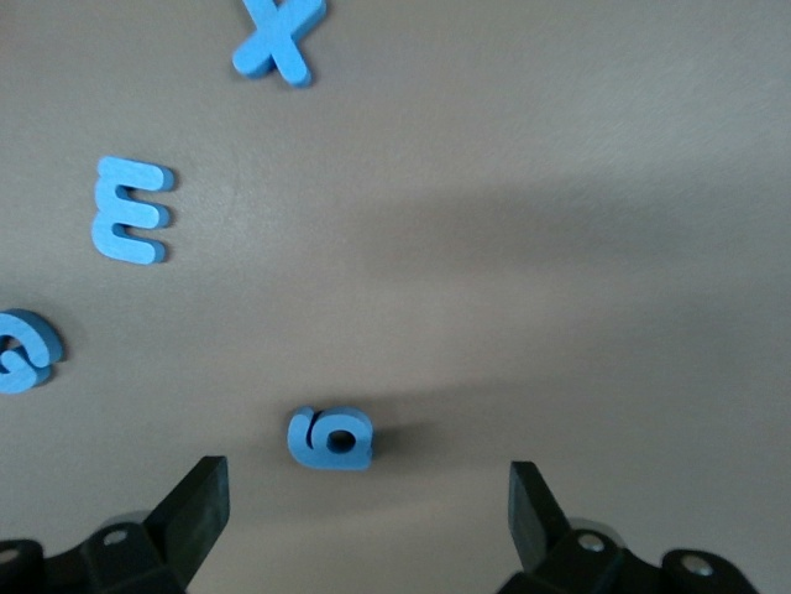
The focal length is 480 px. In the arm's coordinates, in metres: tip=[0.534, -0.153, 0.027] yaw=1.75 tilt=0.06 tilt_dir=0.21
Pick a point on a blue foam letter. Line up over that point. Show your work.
Blue foam letter: pixel (314, 448)
Going straight down, the gripper lands at: (373, 448)
Offset right in the picture ≈ -0.024 m
Offset up in the picture ≈ 0.000 m
Picture right, in the arm's axes = (cos(yaw), sin(yaw)) = (cos(1.75), sin(1.75)) = (-0.178, 0.984)
Picture up, in the arm's axes = (-sin(yaw), cos(yaw)) = (-0.984, -0.178)
Move = offset right · picture right + offset up · picture up = -0.024 · (-0.178, 0.984) + 0.000 · (-0.984, -0.178) = (0.004, -0.024) m
New position = tip + move = (0.534, -0.153) + (0.004, -0.024) = (0.538, -0.177) m
Length of the move = √(0.004² + (-0.024)²) = 0.024 m
Lined up to begin with (within 0.02 m)? 0.024 ≥ 0.02, so no
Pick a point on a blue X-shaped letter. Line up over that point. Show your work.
Blue X-shaped letter: pixel (284, 24)
Going straight down, the gripper lands at: (373, 448)
Offset right in the picture ≈ -0.026 m
Offset up in the picture ≈ 0.156 m
Picture right, in the arm's axes = (cos(yaw), sin(yaw)) = (cos(1.75), sin(1.75)) = (-0.178, 0.984)
Picture up, in the arm's axes = (-sin(yaw), cos(yaw)) = (-0.984, -0.178)
Move = offset right · picture right + offset up · picture up = -0.026 · (-0.178, 0.984) + 0.156 · (-0.984, -0.178) = (-0.149, -0.053) m
New position = tip + move = (0.534, -0.153) + (-0.149, -0.053) = (0.385, -0.206) m
Length of the move = √((-0.149)² + (-0.053)²) = 0.158 m
Lined up to begin with (within 0.02 m)? 0.158 ≥ 0.02, so no
